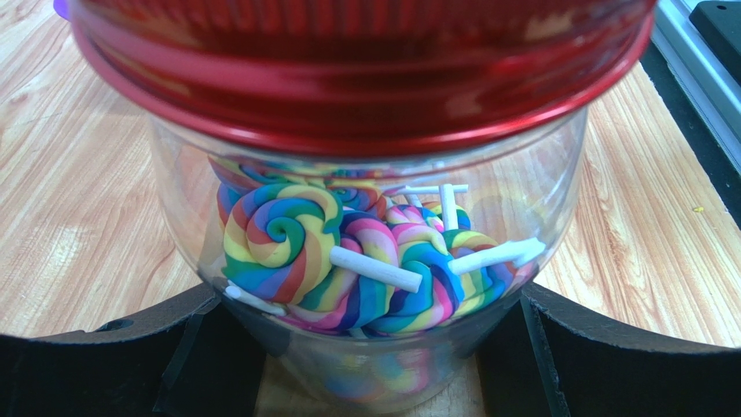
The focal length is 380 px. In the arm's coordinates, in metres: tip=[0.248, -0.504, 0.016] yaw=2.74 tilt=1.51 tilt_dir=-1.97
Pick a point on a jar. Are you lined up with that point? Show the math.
Jar: pixel (402, 256)
Where the gripper would land if lowered straight down: (374, 266)
Gap right in the image ~ 0.008 m
Gap up in the image ~ -0.038 m, ignoring height (the point only appears above the landing spot because of the viewpoint)
Image right, in the arm's axes = (cos(yaw), sin(yaw)) = (cos(2.74), sin(2.74)) = (-0.920, 0.391)
Image up, in the arm's axes = (-sin(yaw), cos(yaw)) = (-0.391, -0.920)
Move = gap right * image right + gap up * image up = 0.008 * (-0.920, 0.391) + (-0.038) * (-0.391, -0.920) = (0.007, 0.038) m
Target = tip + move = (0.248, -0.504) + (0.007, 0.038) = (0.255, -0.466) m
Length of the move = sqrt(0.007**2 + 0.038**2) = 0.039 m
Lined up (within 0.02 m)? 0.039 >= 0.02, so no
